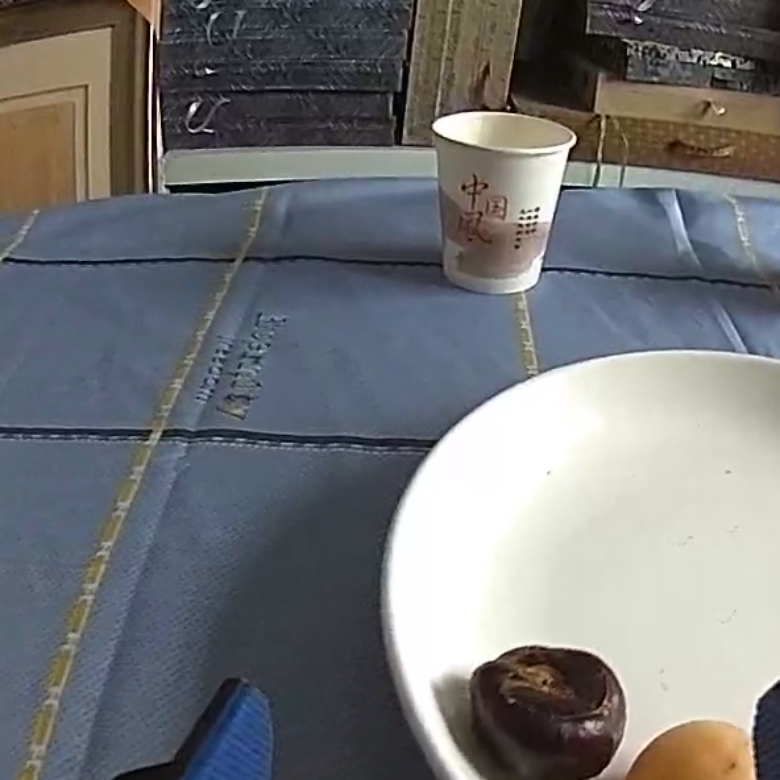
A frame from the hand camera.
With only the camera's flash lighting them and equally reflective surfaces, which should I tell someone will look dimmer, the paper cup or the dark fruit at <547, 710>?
The paper cup.
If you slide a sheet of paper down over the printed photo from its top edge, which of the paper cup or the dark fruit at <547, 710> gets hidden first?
The paper cup.
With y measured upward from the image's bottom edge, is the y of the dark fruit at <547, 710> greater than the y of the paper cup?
No.
